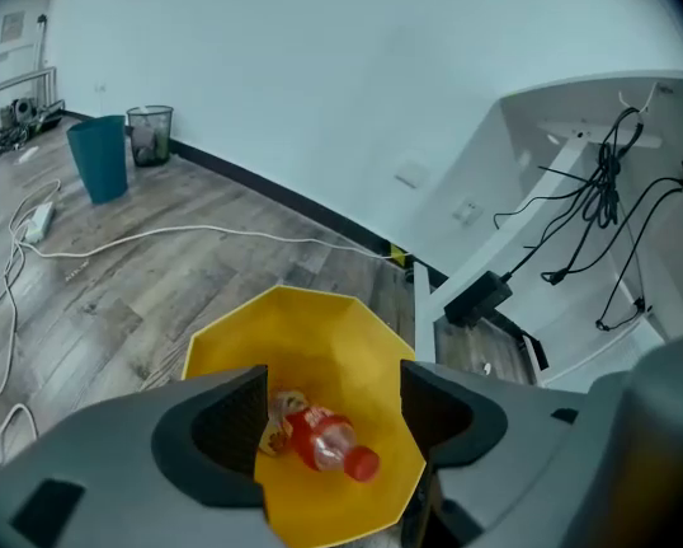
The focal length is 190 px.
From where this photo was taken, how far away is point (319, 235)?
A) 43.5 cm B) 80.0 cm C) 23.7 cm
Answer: B) 80.0 cm
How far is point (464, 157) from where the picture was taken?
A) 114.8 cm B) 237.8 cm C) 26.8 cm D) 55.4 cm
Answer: D) 55.4 cm
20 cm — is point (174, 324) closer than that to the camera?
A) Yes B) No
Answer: B) No
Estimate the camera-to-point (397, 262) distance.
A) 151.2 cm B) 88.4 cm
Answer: B) 88.4 cm
